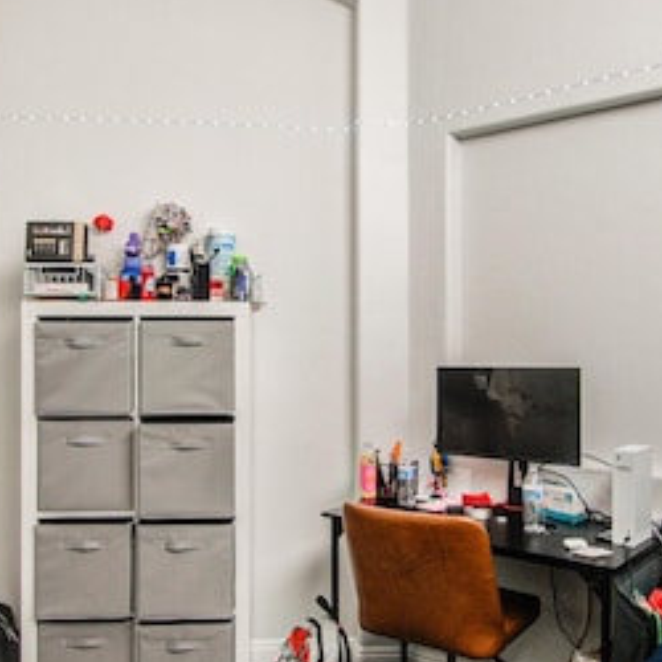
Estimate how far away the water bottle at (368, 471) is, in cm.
266.2
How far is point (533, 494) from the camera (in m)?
2.402
